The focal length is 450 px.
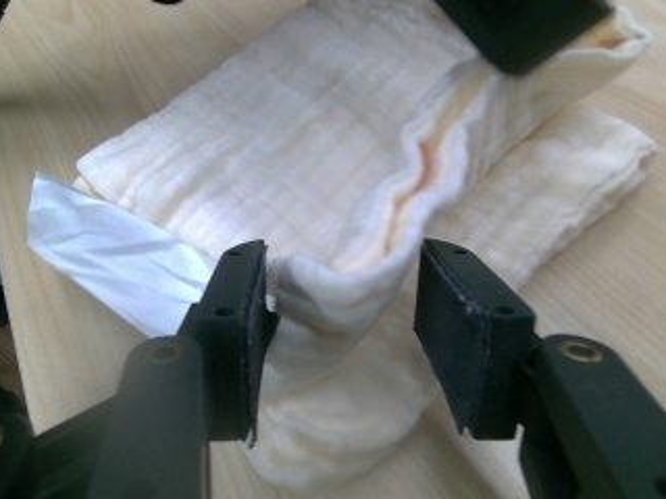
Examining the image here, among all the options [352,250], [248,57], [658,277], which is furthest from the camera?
[248,57]

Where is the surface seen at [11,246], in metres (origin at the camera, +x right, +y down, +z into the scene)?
(-0.131, -0.001, 0.175)

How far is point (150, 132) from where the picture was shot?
17.9cm

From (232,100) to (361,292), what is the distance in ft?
0.420

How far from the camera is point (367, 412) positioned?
11.7cm

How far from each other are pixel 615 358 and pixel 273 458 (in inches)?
3.25

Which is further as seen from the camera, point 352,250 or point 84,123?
point 84,123

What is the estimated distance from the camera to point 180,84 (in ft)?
0.686

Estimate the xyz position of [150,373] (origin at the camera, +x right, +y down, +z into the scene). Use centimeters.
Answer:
(-2.5, 1.7, 6.1)

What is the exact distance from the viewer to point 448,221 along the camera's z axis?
0.477 feet

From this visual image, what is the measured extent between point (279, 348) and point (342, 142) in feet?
0.310

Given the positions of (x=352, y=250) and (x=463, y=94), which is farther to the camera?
(x=463, y=94)

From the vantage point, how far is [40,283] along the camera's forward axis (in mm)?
163

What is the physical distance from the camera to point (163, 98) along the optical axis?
0.206 metres

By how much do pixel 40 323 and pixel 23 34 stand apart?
213mm

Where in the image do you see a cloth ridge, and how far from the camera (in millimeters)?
[336,285], 92 millimeters

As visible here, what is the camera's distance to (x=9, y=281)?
0.166 metres

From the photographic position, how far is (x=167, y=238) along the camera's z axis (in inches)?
5.54
